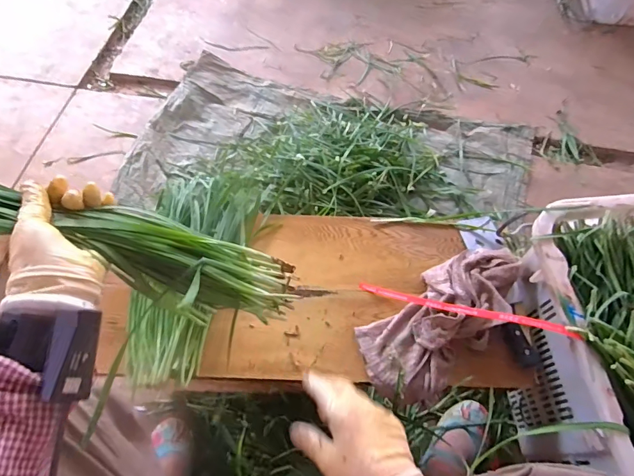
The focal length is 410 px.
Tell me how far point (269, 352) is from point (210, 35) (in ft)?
3.919

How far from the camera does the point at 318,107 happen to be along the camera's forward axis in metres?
1.225

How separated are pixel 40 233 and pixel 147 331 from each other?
0.320 m

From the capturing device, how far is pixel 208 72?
1272mm

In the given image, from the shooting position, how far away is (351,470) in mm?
361

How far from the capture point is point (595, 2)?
1.561 metres

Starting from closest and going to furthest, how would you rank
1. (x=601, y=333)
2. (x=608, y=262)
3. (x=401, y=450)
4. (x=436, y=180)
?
(x=401, y=450), (x=601, y=333), (x=608, y=262), (x=436, y=180)

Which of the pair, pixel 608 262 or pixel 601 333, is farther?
pixel 608 262

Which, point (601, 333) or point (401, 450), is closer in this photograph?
point (401, 450)

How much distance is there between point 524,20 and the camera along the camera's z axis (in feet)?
4.993

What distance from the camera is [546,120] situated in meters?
1.261

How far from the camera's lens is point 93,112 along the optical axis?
1.211 meters

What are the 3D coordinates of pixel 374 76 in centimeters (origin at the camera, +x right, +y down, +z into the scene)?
(18.9, -52.4, 132.7)

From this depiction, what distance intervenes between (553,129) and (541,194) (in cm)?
28.2

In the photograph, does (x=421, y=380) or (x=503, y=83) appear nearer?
(x=421, y=380)

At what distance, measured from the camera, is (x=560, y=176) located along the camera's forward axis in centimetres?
115.3

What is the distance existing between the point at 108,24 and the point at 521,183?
1445mm

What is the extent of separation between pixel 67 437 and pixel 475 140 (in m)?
1.186

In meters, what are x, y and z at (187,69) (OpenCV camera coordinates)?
(-0.417, -0.543, 1.318)

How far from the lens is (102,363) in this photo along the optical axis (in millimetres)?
675

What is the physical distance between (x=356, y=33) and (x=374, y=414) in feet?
4.498

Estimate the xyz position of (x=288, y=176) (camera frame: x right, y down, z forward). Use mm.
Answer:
(-75, -160, 1068)

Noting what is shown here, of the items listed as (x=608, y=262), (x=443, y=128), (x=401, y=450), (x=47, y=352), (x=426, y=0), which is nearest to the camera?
(x=47, y=352)
